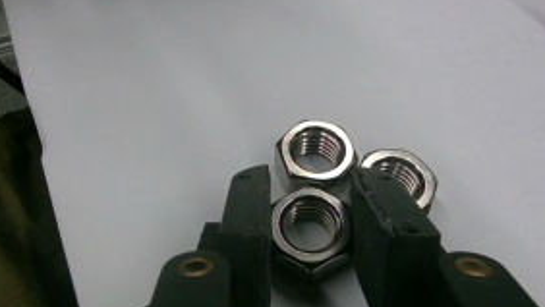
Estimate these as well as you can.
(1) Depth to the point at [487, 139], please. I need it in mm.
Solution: 134mm
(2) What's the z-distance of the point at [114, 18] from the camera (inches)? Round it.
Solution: 7in
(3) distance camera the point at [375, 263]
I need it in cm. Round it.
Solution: 8cm
